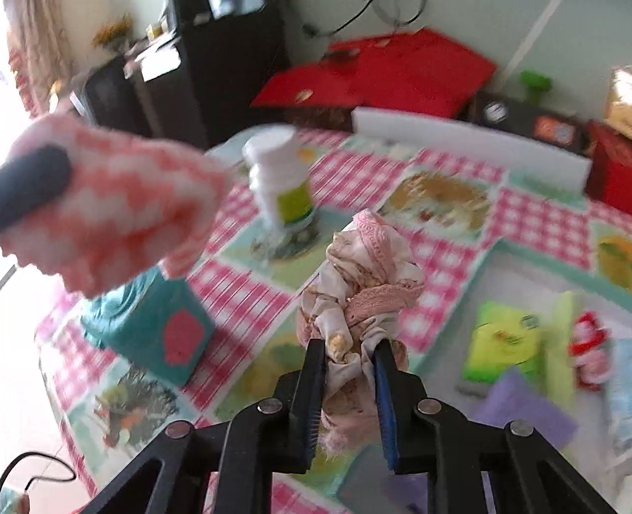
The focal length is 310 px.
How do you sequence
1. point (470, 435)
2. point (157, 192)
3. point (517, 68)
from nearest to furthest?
point (470, 435), point (157, 192), point (517, 68)

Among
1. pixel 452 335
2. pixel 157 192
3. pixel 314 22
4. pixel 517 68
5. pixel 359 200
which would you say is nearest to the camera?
pixel 157 192

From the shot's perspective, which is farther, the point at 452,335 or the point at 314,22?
the point at 314,22

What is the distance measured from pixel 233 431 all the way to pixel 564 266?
0.25 metres

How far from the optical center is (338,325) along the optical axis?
113mm

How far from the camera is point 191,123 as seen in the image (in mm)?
685

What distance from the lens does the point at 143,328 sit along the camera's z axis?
166mm

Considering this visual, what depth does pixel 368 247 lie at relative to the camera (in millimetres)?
125

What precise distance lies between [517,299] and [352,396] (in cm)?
17.5

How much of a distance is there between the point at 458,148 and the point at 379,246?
0.37 meters

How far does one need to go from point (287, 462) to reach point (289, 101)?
658 mm

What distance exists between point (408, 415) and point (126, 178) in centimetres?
11.1

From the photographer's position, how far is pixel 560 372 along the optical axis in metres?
0.14

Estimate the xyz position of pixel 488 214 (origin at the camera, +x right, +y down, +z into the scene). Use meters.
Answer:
(0.181, -0.047, 0.283)

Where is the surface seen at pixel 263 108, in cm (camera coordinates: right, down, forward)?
(-14.6, -39.1, 73.4)

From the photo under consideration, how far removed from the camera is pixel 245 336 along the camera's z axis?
235 millimetres

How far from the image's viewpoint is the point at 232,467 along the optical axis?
53 millimetres

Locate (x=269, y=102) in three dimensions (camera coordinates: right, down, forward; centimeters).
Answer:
(-11.3, -35.1, 62.7)

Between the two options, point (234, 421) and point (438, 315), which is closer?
point (234, 421)

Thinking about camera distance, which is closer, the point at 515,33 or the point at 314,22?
the point at 515,33

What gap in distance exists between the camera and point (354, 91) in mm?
485

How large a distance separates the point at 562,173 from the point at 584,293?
0.24 m

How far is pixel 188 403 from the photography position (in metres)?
0.20
